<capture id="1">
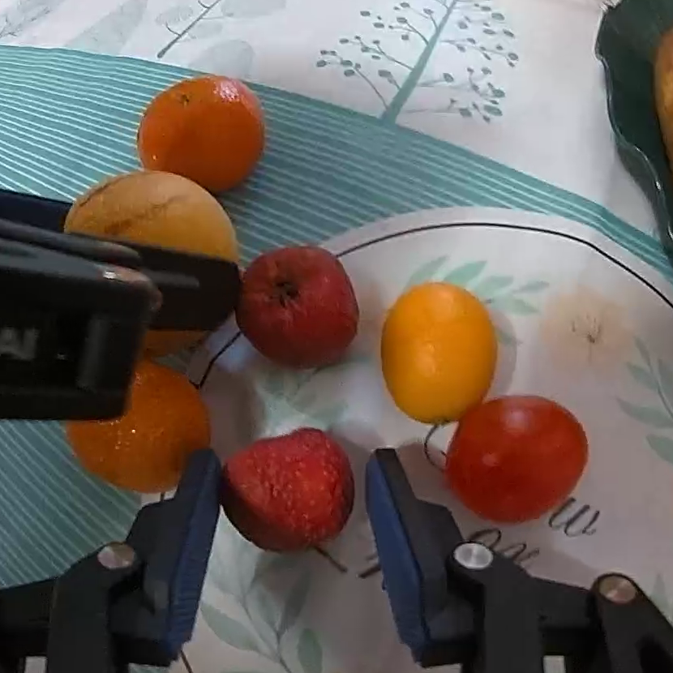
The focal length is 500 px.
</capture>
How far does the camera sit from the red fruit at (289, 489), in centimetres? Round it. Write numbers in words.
Eleven centimetres
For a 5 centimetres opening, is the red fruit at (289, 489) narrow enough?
Yes
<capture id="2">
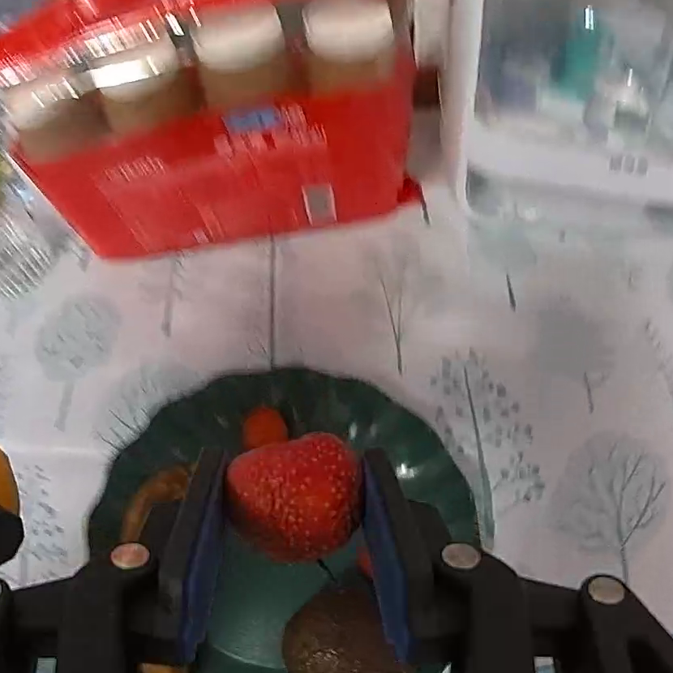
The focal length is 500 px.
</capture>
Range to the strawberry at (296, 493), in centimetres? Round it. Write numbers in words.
Ten centimetres
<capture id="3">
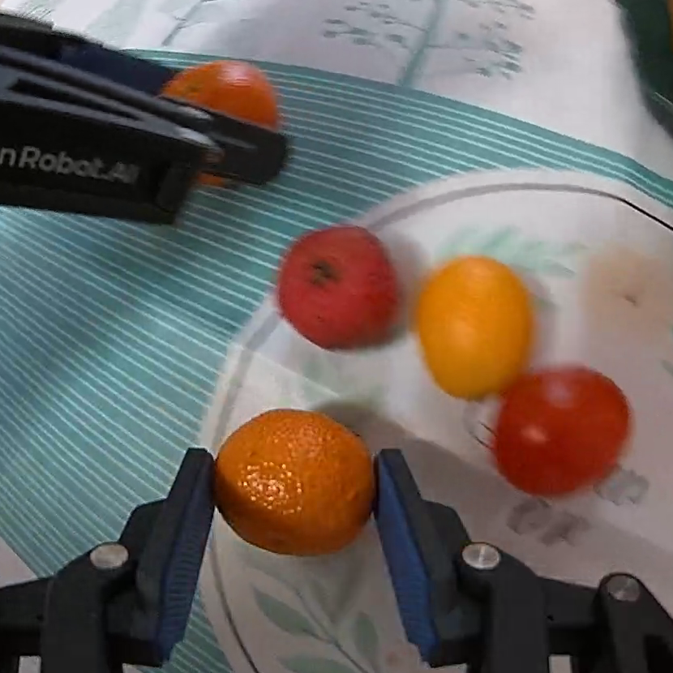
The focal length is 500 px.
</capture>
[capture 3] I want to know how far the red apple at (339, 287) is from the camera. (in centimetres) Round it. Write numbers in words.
Twelve centimetres
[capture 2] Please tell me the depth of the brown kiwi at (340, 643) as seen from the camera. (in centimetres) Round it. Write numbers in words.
Twenty centimetres
